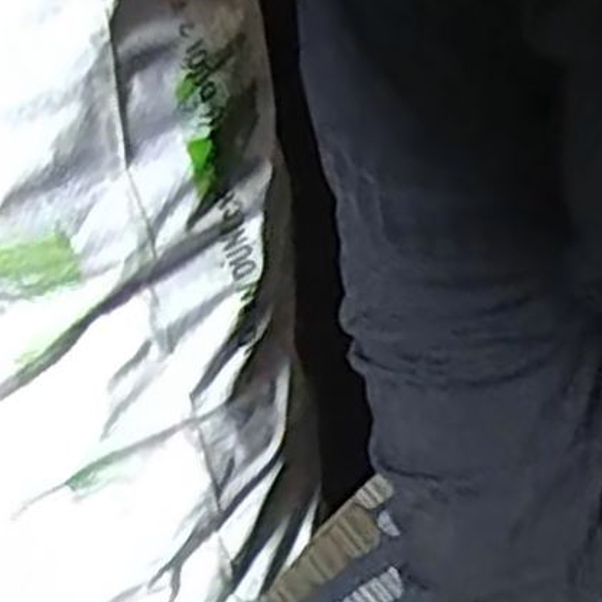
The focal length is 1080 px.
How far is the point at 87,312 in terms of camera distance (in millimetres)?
510

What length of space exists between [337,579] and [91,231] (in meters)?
0.187

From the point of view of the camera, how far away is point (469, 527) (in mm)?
357

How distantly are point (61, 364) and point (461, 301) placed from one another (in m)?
0.230

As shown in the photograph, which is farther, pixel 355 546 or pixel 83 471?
pixel 83 471

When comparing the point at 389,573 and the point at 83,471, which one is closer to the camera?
the point at 389,573

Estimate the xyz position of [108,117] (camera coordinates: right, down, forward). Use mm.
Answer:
(-83, -80, 472)

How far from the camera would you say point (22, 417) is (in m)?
0.518

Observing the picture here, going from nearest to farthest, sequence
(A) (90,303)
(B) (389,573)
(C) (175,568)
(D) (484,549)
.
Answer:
(D) (484,549)
(B) (389,573)
(A) (90,303)
(C) (175,568)

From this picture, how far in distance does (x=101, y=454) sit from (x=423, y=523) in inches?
8.48

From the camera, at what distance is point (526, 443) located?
1.175ft

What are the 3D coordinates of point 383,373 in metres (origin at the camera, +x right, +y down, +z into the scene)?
(0.029, 0.025, 0.379)

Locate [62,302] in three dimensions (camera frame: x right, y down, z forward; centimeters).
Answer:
(-10.6, 0.0, 49.8)

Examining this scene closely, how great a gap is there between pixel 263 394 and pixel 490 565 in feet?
0.914

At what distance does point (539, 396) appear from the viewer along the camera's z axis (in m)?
0.363

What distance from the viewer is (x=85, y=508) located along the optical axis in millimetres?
545

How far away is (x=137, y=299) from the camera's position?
1.742 ft

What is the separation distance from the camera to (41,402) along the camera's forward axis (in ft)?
1.710

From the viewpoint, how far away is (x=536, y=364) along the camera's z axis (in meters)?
0.365

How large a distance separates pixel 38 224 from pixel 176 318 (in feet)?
0.336

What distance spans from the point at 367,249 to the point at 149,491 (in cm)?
24.6

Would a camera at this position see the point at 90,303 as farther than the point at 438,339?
Yes

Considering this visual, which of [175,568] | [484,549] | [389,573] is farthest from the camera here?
[175,568]
